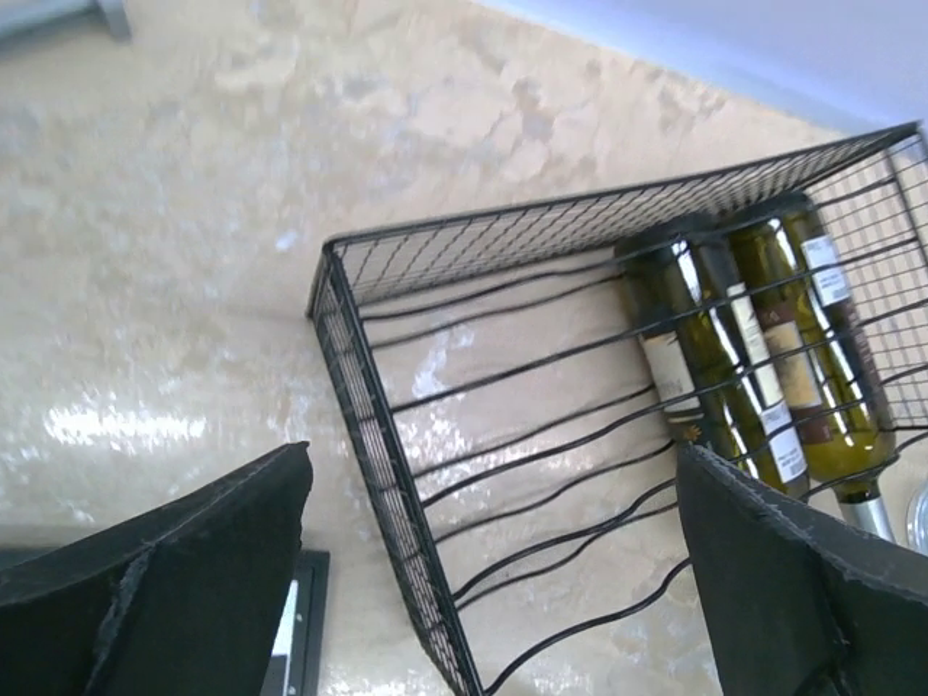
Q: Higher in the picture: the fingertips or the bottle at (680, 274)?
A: The bottle at (680, 274).
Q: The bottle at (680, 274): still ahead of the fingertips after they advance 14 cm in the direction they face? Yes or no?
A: Yes.
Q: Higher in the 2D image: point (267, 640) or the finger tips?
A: The finger tips.
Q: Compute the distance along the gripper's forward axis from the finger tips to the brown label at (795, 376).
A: 19.2 cm.
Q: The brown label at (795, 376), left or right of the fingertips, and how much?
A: Right by 19.4 cm.
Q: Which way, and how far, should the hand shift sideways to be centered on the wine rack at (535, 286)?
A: Right by 1.5 cm.
